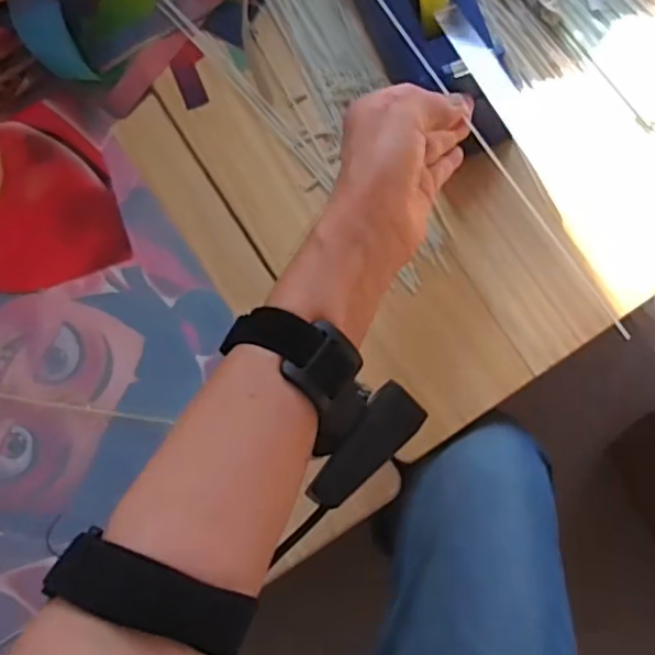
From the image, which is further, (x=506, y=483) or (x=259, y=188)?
(x=259, y=188)

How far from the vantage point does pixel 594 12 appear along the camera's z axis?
52.6cm

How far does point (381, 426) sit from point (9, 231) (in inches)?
15.20

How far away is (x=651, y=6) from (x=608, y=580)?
776 millimetres

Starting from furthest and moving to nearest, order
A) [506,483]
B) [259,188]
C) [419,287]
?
[259,188] > [419,287] > [506,483]

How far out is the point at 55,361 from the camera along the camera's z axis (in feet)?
1.78

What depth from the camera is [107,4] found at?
600mm

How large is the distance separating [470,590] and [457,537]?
3.5 cm

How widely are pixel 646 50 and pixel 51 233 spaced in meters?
0.50

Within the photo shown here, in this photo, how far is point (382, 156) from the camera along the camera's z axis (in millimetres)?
347

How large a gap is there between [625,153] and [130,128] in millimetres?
407

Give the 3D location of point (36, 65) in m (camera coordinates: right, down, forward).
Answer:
(-0.233, -0.216, 0.605)

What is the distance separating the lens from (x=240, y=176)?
0.55m

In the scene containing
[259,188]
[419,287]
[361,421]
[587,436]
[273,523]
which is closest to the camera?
[273,523]

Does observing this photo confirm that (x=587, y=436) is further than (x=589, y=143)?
Yes

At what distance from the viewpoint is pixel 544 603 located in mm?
423

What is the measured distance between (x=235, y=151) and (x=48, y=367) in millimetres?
220

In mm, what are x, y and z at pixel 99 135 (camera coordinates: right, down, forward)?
(-182, -158, 594)

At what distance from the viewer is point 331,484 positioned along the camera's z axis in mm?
331

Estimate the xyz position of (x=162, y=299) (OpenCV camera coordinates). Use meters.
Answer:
(-0.123, -0.021, 0.544)

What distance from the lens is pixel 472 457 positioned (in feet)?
1.50

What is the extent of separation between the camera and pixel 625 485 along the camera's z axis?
91.4cm

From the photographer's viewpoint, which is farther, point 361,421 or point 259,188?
point 259,188
